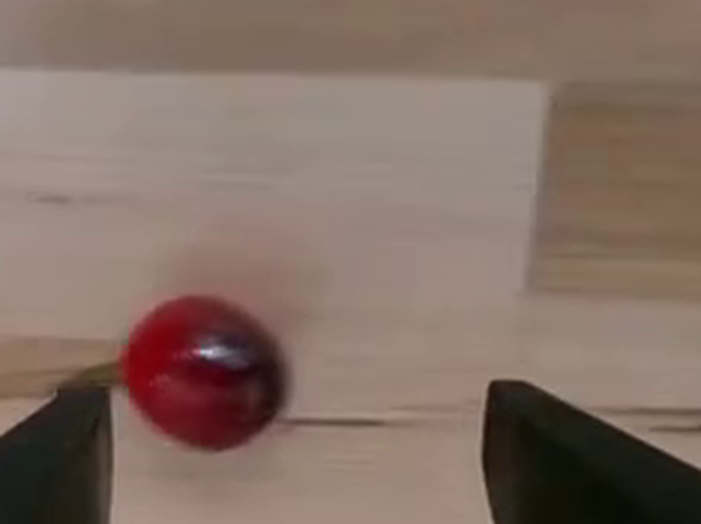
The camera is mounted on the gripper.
Q: From this photo, how wide is the glossy dark red berry at (202, 369)?
(a) 0.4 inches
(b) 0.9 inches
A: b
Q: Please report the distance between the lens and the glossy dark red berry at (202, 369).
(a) 8.3 inches
(b) 5.3 inches
A: b
